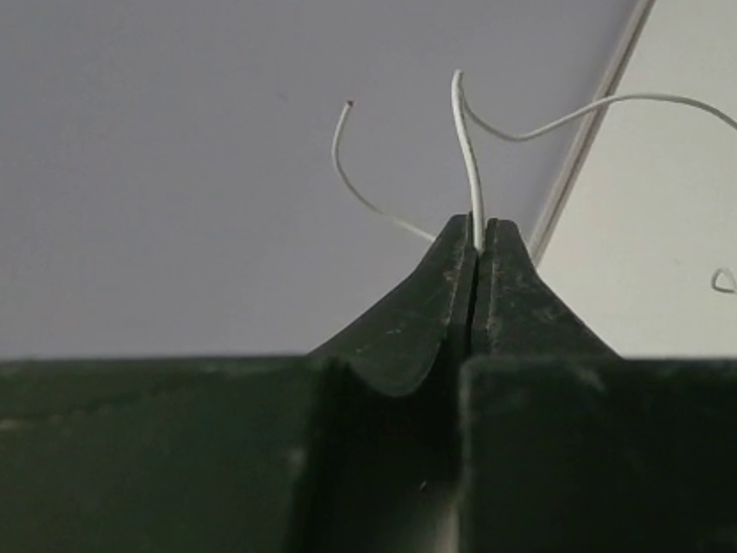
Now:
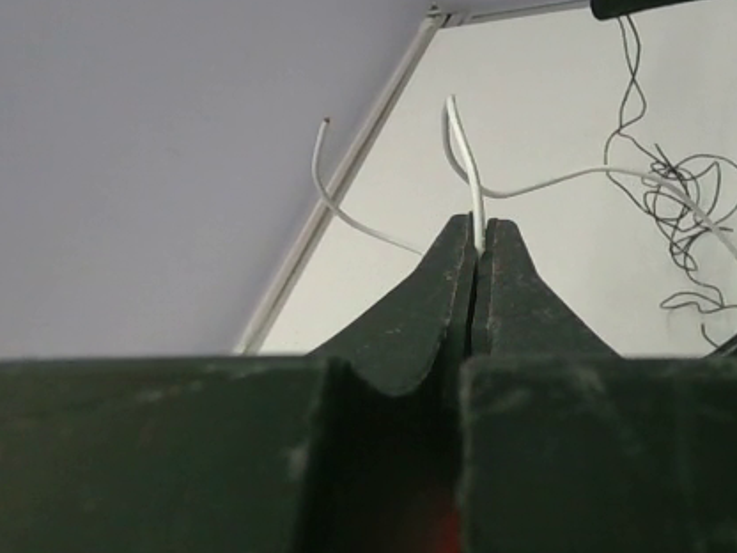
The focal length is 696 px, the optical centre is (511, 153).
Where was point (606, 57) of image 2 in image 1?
out of view
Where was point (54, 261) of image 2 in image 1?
[375, 198]
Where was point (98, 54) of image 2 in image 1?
[384, 28]
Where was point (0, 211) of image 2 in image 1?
[334, 161]
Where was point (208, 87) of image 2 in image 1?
[472, 45]
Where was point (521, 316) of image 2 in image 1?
on the gripper
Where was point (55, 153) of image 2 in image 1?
[365, 112]
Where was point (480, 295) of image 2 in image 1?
on the gripper
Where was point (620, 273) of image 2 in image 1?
out of view
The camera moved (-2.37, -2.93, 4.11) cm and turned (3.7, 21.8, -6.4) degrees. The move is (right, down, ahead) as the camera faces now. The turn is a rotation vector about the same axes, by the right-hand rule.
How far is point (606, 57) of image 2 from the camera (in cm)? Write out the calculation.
Same point in image 1: out of view, so can't triangulate
Depth ≈ 75.4 cm
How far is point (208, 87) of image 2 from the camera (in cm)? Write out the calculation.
Same point in image 1: (472, 45)
Lens distortion: small
Corrected for the turn = (472, 45) rotated by (-3.7, -21.8, 6.4) degrees = (200, 63)
Shift in y = 63 - 87 = -24 px
Pixels from centre = 63 - 153 = -90 px
Depth = (focal length · move down - pixels from centre · move ahead) / shift = (696 · (-2.93) - (-90) · 4.11) / (-24) = (-2039.28 - (-369.9)) / (-24) = -1669.38 / (-24) = 69.6 cm
